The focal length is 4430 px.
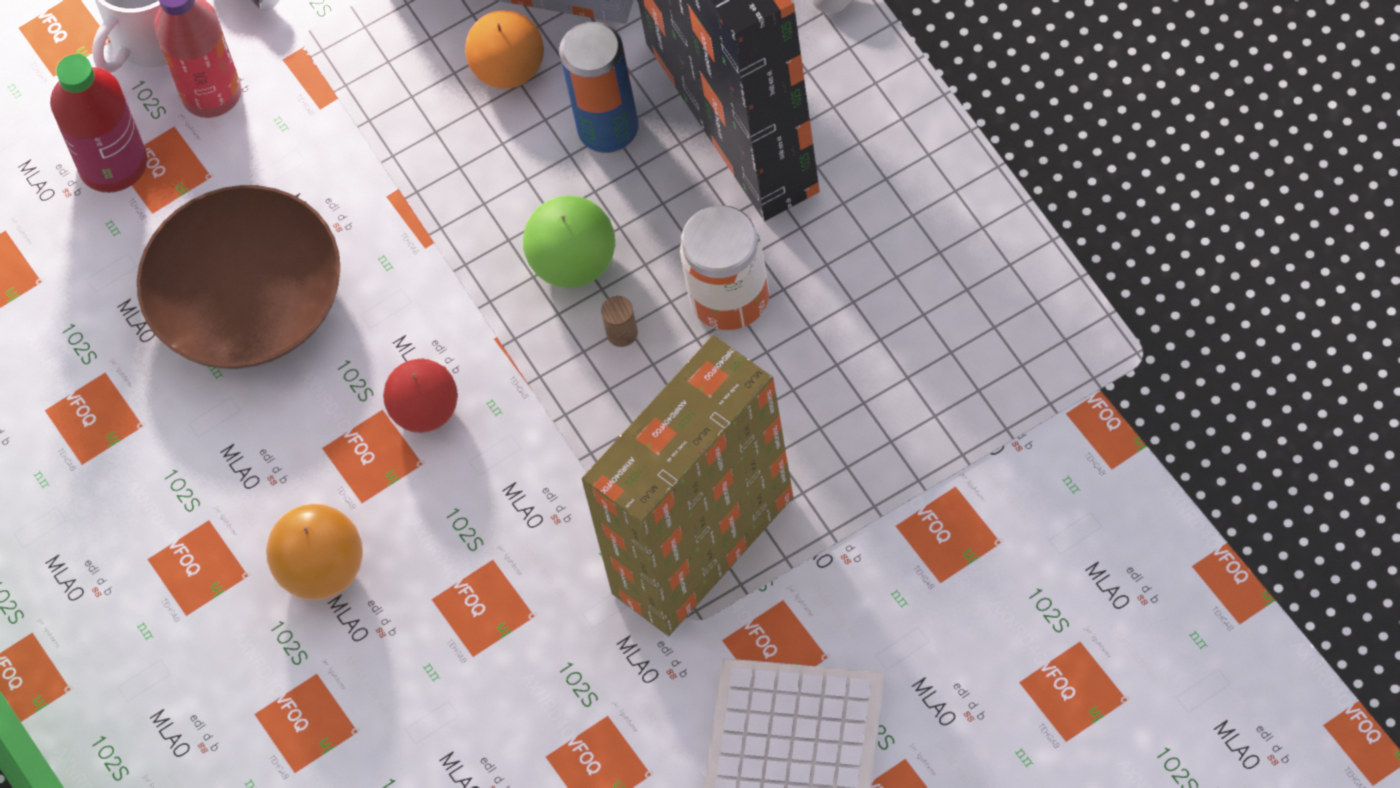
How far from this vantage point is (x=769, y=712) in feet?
11.503

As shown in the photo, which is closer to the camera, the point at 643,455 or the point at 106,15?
the point at 643,455

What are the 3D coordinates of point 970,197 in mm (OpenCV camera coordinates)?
(227, -165, 3717)

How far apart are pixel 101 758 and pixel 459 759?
290 mm

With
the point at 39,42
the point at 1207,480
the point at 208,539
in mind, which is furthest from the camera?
the point at 1207,480

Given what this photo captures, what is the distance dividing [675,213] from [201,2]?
1.429 ft

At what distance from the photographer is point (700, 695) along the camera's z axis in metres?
3.536

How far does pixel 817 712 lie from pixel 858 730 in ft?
0.119

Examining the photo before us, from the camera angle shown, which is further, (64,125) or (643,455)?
(64,125)

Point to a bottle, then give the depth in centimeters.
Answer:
[97,125], 370.2 centimeters

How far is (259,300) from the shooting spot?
3.732m

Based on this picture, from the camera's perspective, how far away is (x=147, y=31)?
12.467 feet

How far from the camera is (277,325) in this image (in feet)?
12.201

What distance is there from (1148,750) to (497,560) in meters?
0.551

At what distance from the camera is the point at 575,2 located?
12.513 feet

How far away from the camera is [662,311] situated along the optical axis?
3.695 meters

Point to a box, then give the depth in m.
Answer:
[742,89], 3.533 m

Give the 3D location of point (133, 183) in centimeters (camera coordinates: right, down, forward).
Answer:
(-48.6, -18.0, 379.9)

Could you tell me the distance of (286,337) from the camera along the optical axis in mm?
3707
